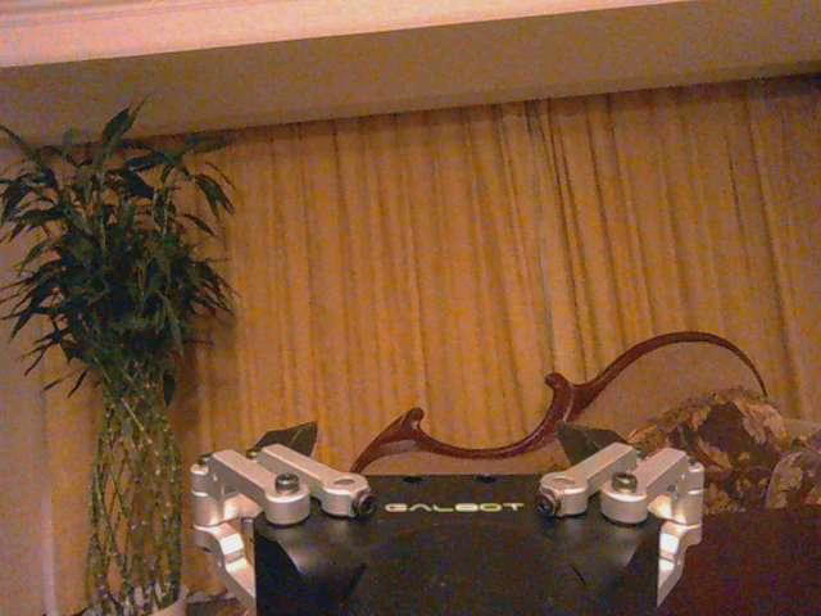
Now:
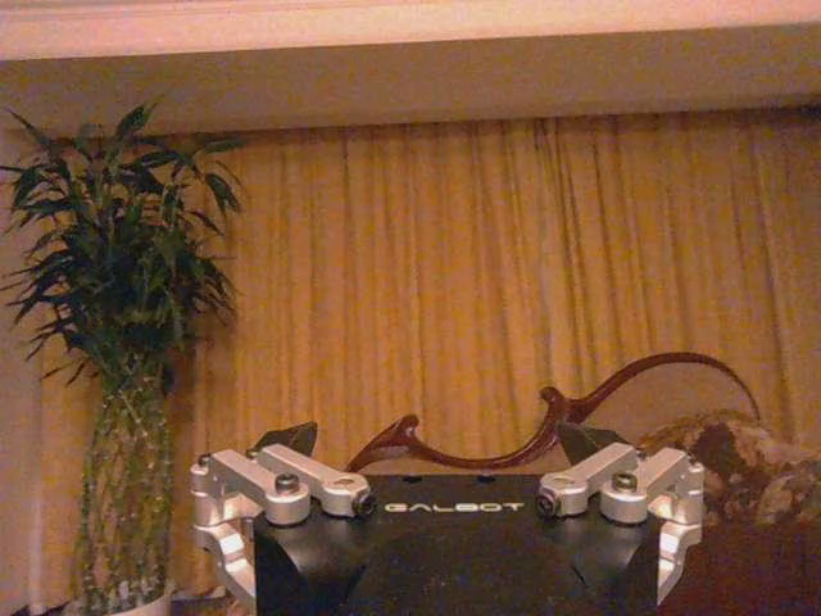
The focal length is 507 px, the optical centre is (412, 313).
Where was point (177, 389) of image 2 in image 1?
[180, 394]
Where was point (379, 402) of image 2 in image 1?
[383, 396]
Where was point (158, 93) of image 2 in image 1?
[142, 94]
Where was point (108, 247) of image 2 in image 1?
[101, 255]
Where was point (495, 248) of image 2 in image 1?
[493, 235]
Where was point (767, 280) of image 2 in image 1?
[768, 254]
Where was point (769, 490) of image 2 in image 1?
[779, 467]
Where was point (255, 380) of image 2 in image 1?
[258, 380]
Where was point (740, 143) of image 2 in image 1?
[736, 116]
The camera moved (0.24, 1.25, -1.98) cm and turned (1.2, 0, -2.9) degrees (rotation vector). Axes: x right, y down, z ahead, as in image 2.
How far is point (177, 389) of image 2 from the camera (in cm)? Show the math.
In image 1: (180, 394)
Lens distortion: small
Corrected for the turn = (180, 394) rotated by (-1.2, 0, 2.9) degrees = (175, 393)
Parallax in y = 393 - 389 = 4 px, too small to triangulate
Depth: about 242.6 cm
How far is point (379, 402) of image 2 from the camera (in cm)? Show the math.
In image 1: (383, 396)
Lens distortion: small
Corrected for the turn = (383, 396) rotated by (-1.2, 0, 2.9) degrees = (378, 405)
Parallax in y = 405 - 402 = 3 px, too small to triangulate
Depth: about 248.2 cm
